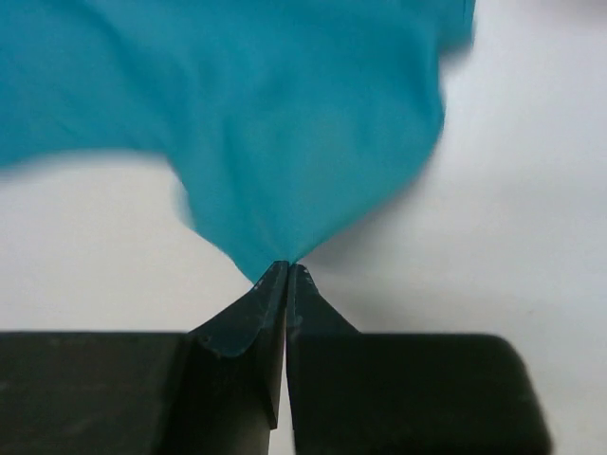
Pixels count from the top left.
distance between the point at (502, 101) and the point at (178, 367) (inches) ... 8.7
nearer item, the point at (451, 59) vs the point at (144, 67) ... point at (451, 59)
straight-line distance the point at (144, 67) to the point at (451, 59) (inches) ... 7.6
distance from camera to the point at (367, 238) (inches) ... 8.9
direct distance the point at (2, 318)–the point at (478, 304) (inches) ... 14.3
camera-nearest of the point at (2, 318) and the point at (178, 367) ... point at (178, 367)
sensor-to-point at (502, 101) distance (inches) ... 7.9
